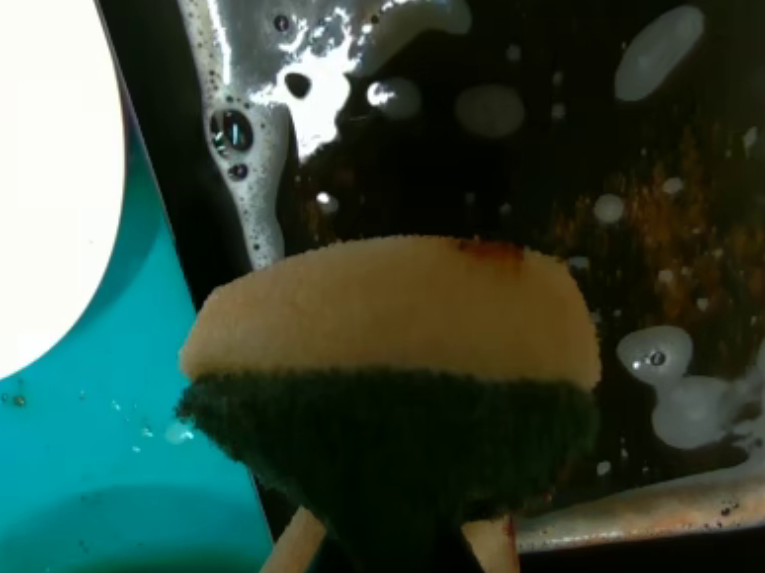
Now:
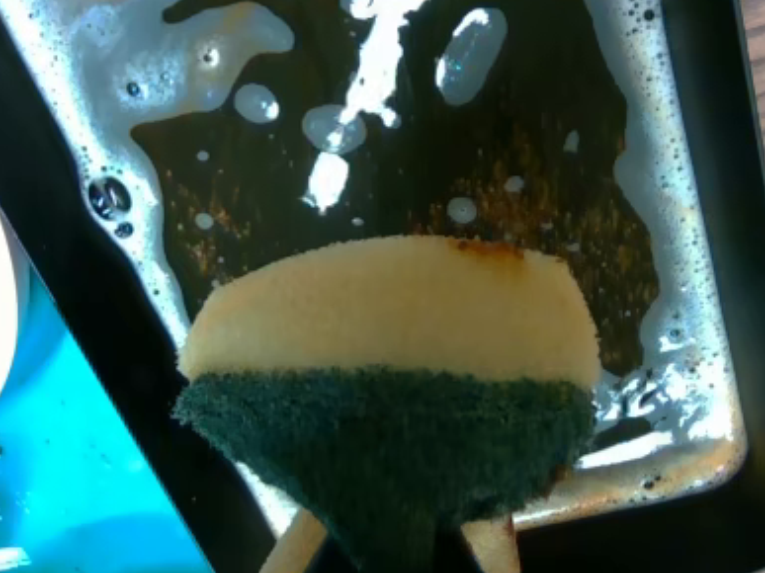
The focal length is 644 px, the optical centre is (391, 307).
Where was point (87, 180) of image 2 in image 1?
[211, 109]
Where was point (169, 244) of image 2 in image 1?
[282, 196]
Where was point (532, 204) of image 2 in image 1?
[682, 213]
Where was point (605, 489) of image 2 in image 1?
[682, 511]
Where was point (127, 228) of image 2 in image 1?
[241, 170]
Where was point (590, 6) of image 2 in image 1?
out of view
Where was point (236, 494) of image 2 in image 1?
hidden
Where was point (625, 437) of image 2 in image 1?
[718, 464]
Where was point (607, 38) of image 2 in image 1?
out of view
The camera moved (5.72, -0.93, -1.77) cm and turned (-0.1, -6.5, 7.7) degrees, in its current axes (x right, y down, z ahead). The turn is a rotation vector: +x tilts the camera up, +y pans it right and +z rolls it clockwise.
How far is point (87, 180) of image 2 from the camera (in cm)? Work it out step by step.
Same point in image 1: (211, 109)
Lens distortion: small
Without the rotation = (211, 109) rotated by (0.1, 6.5, -7.7) degrees = (263, 133)
Disparity in x = 263 - 87 = 176 px
Pixels from centre = 263 - 391 = -128 px
Depth = (focal length * move right - pixels from centre * move ahead) / disparity = (644 * 5.72 - (-128) * (-1.77)) / 176 = (3683.68 - 226.56) / 176 = 3457.12 / 176 = 19.6 cm
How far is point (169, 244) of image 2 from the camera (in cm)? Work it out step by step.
Same point in image 1: (282, 196)
Lens distortion: small
Without the rotation = (282, 196) rotated by (0.1, 6.5, -7.7) degrees = (342, 207)
Disparity in x = 342 - 169 = 173 px
Pixels from centre = 342 - 391 = -49 px
Depth = (focal length * move right - pixels from centre * move ahead) / disparity = (644 * 5.72 - (-49) * (-1.77)) / 173 = (3683.68 - 86.73) / 173 = 3596.95 / 173 = 20.8 cm
